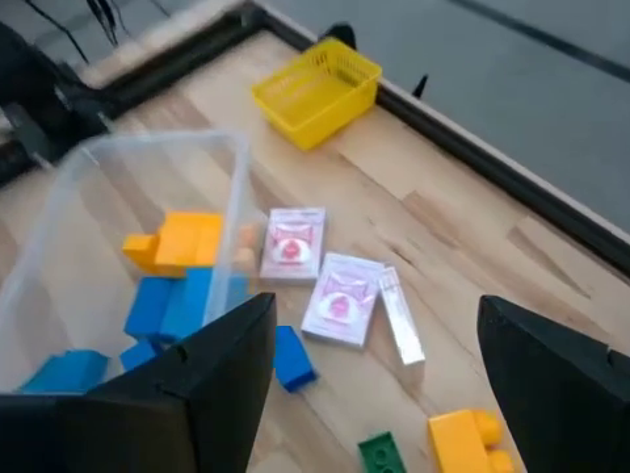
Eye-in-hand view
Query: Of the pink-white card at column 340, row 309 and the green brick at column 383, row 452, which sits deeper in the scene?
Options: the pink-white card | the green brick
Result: the pink-white card
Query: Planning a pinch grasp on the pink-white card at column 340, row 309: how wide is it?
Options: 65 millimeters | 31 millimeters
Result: 65 millimeters
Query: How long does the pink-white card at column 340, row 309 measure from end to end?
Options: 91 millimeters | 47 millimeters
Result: 91 millimeters
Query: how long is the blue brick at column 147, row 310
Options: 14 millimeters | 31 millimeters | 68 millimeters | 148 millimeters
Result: 68 millimeters
